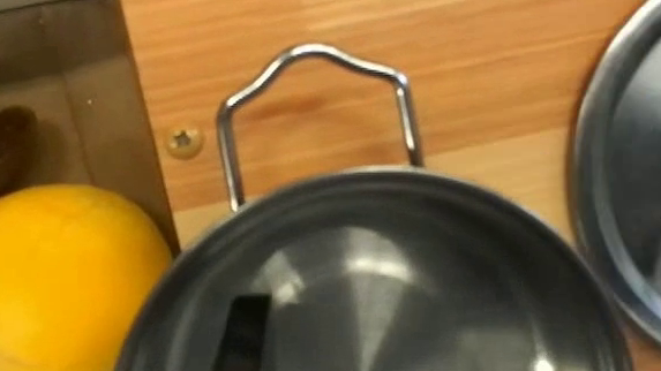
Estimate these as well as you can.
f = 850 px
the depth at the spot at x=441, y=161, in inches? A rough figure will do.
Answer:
8 in
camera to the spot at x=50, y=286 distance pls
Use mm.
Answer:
231 mm
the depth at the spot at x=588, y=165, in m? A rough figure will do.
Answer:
0.20 m
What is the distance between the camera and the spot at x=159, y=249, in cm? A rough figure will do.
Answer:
25 cm
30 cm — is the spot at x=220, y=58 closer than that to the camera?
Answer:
yes
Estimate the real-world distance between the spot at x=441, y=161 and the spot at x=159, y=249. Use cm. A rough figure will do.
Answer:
10 cm
